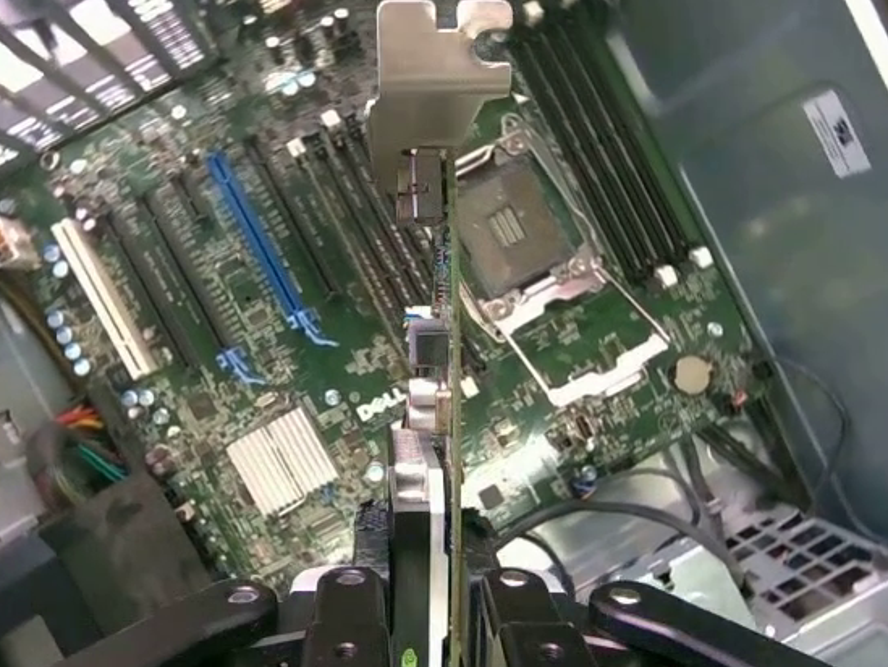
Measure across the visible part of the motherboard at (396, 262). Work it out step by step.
Real span ≈ 31.2 cm
Endpoints: (96, 407), (652, 140)
Span in pixels = √((652 - 96)² + (407 - 140)²) = 617 px
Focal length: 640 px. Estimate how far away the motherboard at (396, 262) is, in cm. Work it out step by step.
Depth = focal length · real span / span in pixels = 640 · 31.2 / 617 = 32.4 cm
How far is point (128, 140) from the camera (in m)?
0.324
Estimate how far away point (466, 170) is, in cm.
32.7
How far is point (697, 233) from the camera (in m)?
0.332
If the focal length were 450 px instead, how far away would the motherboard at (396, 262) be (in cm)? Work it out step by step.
Depth = focal length · real span / span in pixels = 450 · 31.2 / 617 = 22.8 cm
